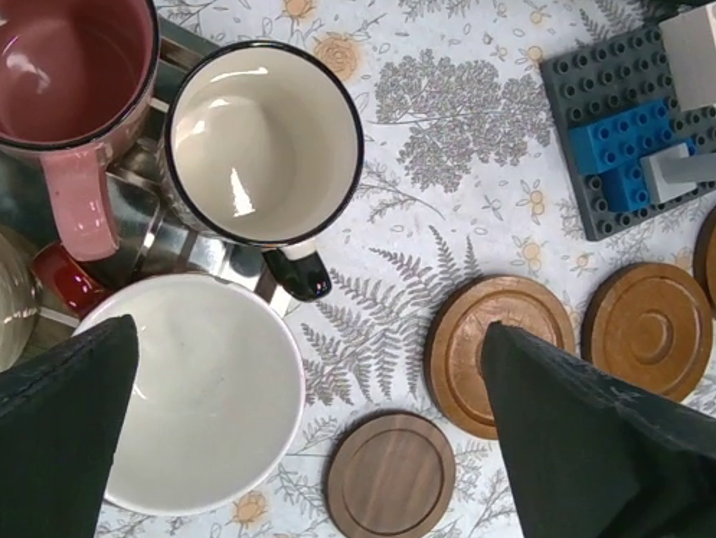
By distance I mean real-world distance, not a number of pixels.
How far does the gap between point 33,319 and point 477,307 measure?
0.262 meters

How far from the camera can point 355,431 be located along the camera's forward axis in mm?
387

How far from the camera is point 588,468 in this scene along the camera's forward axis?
9.8 cm

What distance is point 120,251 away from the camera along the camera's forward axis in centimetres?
33.8

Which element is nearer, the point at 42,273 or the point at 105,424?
the point at 105,424

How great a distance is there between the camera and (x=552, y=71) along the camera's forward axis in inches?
16.36

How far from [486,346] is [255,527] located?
0.275 metres

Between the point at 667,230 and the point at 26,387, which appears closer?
the point at 26,387

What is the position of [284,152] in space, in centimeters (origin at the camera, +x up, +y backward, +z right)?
(6.7, -35.3, -4.3)

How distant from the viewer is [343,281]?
38.4 centimetres

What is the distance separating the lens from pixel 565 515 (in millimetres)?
106

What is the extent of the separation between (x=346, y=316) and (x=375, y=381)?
1.83 inches

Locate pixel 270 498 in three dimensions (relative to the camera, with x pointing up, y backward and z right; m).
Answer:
(-0.140, -0.377, -0.054)

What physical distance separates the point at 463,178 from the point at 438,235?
0.041 m

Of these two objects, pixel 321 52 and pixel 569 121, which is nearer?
pixel 321 52

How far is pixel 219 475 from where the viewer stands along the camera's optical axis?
291mm

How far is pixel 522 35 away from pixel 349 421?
0.277 m

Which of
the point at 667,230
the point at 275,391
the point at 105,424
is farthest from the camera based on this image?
the point at 667,230

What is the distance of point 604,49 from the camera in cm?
42.3

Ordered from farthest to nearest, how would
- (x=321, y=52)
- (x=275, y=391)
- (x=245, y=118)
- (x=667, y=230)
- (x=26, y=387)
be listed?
1. (x=667, y=230)
2. (x=321, y=52)
3. (x=245, y=118)
4. (x=275, y=391)
5. (x=26, y=387)

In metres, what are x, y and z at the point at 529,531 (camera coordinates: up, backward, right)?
(-0.052, -0.124, 0.034)

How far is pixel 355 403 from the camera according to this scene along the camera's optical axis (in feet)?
1.285

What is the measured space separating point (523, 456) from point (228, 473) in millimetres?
200
